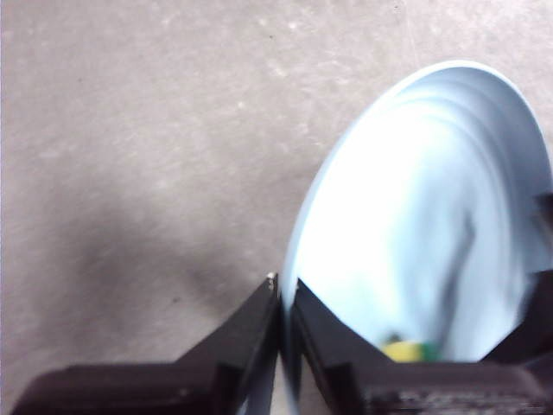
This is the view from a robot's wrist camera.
[INFO] closer one (the surface at (73, 296), the plate at (432, 225)): the plate at (432, 225)
